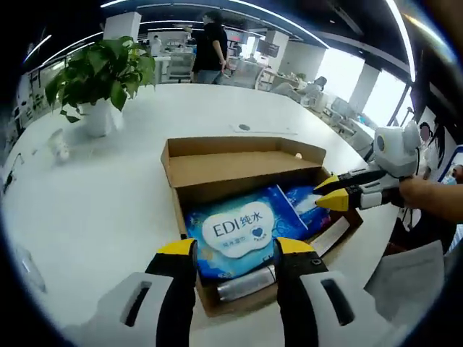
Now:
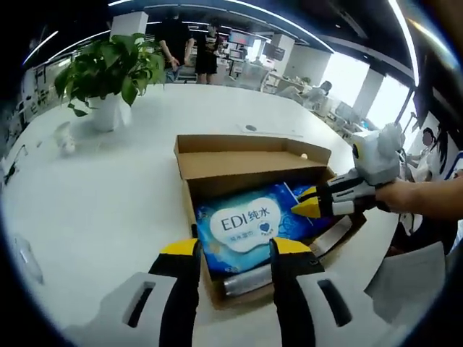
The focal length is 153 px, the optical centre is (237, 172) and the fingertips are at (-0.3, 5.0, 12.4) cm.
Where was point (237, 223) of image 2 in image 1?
[229, 228]
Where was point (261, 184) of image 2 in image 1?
[253, 188]
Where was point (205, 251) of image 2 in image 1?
[198, 258]
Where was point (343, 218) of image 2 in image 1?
[339, 220]
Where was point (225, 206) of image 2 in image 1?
[217, 211]
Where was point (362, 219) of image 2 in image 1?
[359, 220]
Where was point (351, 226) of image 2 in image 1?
[349, 227]
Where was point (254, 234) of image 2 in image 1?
[247, 239]
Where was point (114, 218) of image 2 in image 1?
[107, 225]
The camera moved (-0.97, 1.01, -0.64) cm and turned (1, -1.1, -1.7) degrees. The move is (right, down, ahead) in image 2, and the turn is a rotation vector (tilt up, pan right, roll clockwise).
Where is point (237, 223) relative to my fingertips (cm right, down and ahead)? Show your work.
Same point in image 1: (229, 228)
Lens distortion: small
With the camera's turn undone = (229, 228) rotated by (-1, 1.1, 1.7) degrees = (230, 231)
Disparity in y = 231 − 223 = 8 px, too small to triangulate
Depth ≈ 21.4 cm
Right of the camera ≈ 0.1 cm
Down from the camera ≈ 7.3 cm
From the fingertips = (right, down, depth) − fingertips = (0.1, 7.3, 21.4) − (-0.3, 5.0, 12.4) = (0.4, 2.3, 9.0) cm
Would closing now pinch that exact spot? no
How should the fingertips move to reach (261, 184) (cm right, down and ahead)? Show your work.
Same point in image 1: (253, 188)
Lens distortion: small
With the camera's turn undone = (253, 188) rotated by (-1, 1.1, 1.7) degrees = (255, 191)
Disparity in y = 191 − 184 = 7 px, too small to triangulate
Depth ≈ 24.6 cm
Right of the camera ≈ 4.0 cm
Down from the camera ≈ 2.0 cm
From the fingertips = (right, down, depth) − fingertips = (4.0, 2.0, 24.6) − (-0.3, 5.0, 12.4) = (4.3, -3.0, 12.2) cm
Would closing now pinch that exact spot? no
